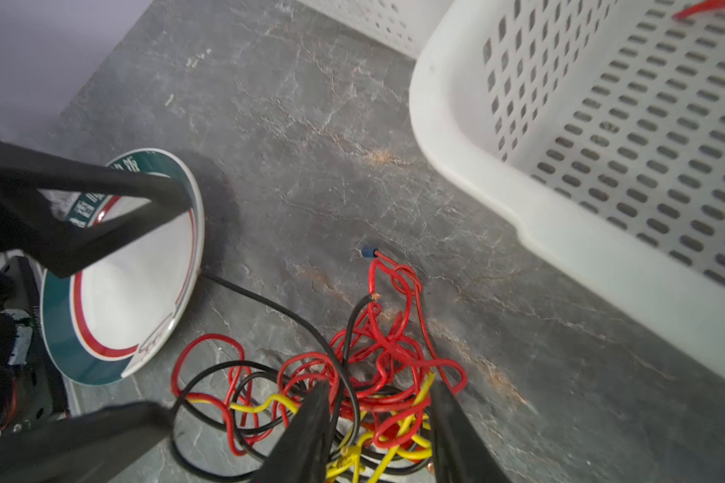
Checking alignment with the white basket seen at 596,104: does the arm go left or right?
A. right
B. left
Answer:
A. right
how far is the plate seen at 110,311 away from the gripper tips
A. 669 millimeters
B. 304 millimeters
Answer:
B. 304 millimeters
What's the remaining forward stroke to the white basket seen at 596,104?
A. 79 millimeters
B. 331 millimeters
C. 128 millimeters
D. 206 millimeters
Answer:
C. 128 millimeters
In the image seen by the wrist camera, must the arm shift upward or downward to aim at the white basket seen at 596,104?
A. up
B. down
Answer:
A. up
